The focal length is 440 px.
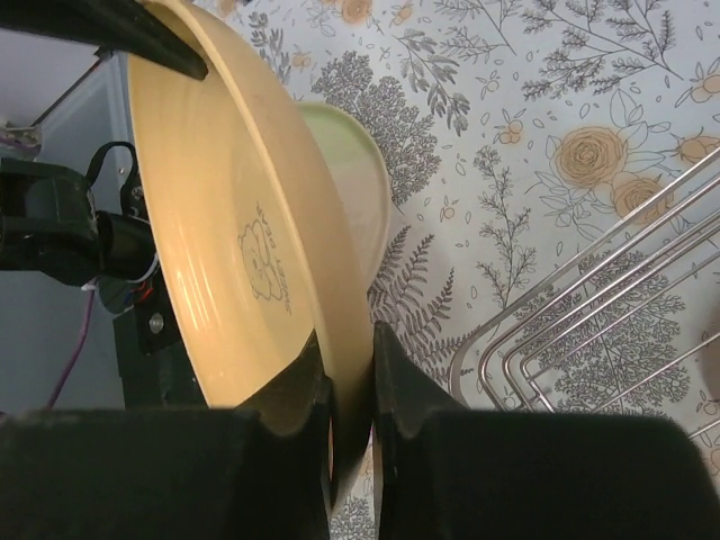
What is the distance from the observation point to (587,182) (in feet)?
0.884

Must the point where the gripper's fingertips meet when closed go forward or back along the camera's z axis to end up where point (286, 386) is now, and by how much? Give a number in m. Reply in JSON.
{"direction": "back", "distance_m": 0.060}

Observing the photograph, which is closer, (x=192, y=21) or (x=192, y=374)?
(x=192, y=21)

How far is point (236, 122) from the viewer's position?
0.535ft

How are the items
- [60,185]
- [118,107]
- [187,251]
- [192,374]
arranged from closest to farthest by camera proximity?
[187,251] → [60,185] → [192,374] → [118,107]

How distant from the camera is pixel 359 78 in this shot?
1.199ft

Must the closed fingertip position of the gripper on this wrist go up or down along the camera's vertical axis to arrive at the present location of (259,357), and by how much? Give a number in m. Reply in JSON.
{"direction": "down", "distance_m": 0.020}

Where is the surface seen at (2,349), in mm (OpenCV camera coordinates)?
(-485, 101, 592)

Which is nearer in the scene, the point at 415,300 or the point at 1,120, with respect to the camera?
the point at 415,300

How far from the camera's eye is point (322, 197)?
0.327 feet

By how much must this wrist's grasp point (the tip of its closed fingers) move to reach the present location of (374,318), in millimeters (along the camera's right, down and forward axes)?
(11, 13, 177)

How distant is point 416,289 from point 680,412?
16.5cm

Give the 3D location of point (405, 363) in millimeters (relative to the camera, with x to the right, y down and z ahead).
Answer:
(11, 21, 103)

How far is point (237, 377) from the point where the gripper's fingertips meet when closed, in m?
0.105

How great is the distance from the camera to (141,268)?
427mm

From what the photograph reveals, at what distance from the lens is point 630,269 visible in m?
0.250

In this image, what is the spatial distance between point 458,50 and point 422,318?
200mm

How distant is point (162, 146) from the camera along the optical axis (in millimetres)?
212

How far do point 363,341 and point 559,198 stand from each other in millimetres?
223

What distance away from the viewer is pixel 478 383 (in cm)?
28.4

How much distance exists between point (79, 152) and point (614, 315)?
0.631 m

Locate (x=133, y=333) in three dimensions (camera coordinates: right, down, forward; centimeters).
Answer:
(-23.8, 6.1, 46.0)

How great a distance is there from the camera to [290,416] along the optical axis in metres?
0.072

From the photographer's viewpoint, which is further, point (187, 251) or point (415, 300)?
point (415, 300)

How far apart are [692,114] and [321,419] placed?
0.943ft

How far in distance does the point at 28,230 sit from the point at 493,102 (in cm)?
34.7

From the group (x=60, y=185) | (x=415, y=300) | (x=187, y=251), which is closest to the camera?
(x=187, y=251)
